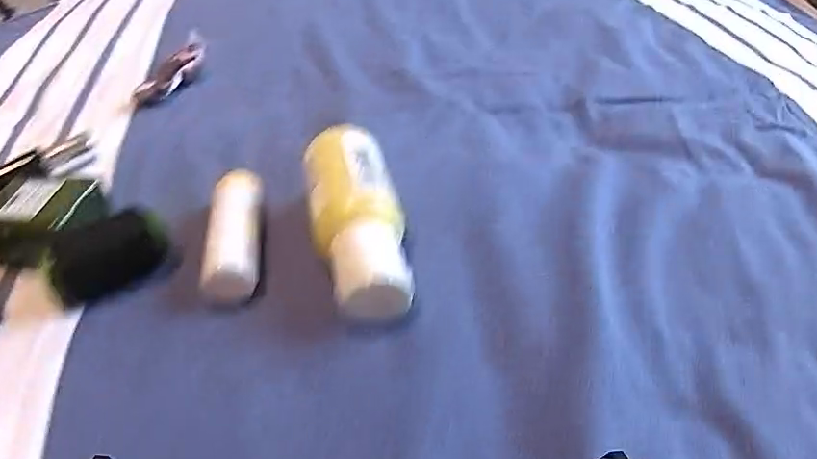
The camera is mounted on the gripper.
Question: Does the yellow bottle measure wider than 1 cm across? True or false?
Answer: True.

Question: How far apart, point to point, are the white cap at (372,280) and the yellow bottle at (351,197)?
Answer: 3.6 cm.

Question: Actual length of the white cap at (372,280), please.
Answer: 3.4 cm.

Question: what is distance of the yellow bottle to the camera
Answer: 20.1 cm.

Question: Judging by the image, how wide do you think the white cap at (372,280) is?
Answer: 2.4 cm.

